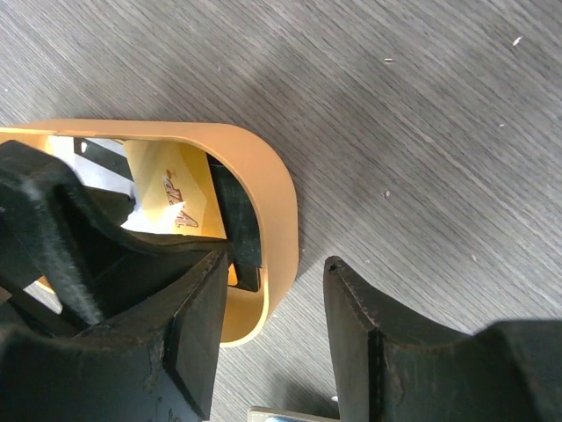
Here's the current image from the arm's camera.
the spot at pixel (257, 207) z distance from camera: 14cm
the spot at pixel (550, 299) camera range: 15cm
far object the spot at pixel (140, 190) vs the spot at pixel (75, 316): the spot at pixel (140, 190)
